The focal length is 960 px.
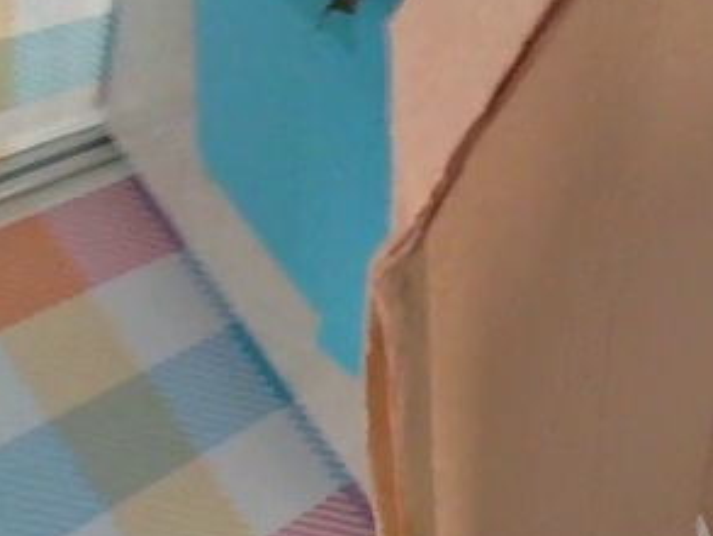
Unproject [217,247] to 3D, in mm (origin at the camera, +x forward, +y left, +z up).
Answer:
(780, 111, 16)

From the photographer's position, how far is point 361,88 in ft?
1.620

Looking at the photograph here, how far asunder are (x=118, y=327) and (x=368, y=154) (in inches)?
15.51

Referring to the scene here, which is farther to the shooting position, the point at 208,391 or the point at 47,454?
the point at 208,391

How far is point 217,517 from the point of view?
0.774 meters

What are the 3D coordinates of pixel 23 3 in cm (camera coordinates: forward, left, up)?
(69.5, 23.5, 18.6)

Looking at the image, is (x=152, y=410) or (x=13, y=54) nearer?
(x=13, y=54)

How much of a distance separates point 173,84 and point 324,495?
358 mm

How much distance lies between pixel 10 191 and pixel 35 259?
62mm

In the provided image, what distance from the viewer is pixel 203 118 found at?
0.692 meters

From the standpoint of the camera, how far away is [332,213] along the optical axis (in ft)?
1.862

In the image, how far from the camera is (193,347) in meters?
0.840

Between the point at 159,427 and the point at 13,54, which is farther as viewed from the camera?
the point at 159,427

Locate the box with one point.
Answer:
(692, 201)

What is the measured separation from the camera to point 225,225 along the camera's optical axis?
2.465 ft

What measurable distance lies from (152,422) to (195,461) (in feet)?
0.160

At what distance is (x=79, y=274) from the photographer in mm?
841

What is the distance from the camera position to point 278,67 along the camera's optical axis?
0.558 m
